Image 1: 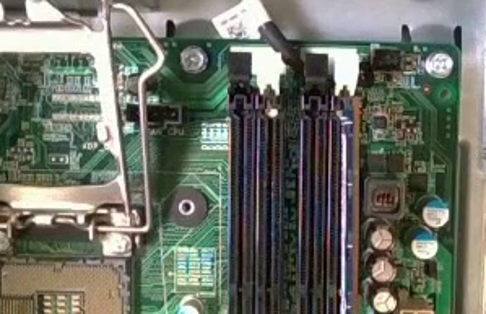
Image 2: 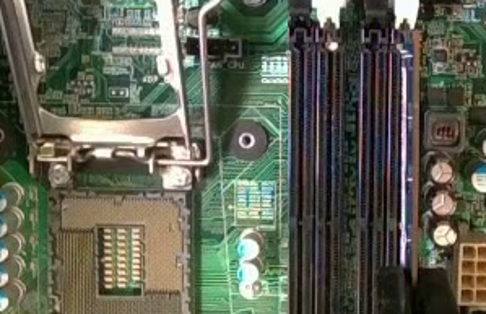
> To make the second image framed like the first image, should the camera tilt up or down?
up
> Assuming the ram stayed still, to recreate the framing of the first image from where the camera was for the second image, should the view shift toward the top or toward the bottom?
toward the top
